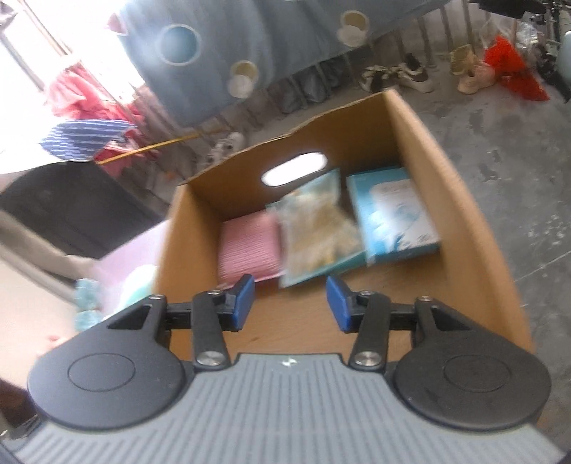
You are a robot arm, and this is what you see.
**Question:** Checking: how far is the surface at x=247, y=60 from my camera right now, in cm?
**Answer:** 108.5

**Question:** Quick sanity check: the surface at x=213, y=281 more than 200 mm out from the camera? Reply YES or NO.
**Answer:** YES

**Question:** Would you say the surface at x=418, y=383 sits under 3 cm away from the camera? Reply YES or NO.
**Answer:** NO

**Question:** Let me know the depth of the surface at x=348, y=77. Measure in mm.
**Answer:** 1224

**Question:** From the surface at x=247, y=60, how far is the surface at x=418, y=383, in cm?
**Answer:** 131.7

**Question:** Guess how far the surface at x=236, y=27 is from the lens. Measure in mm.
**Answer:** 946

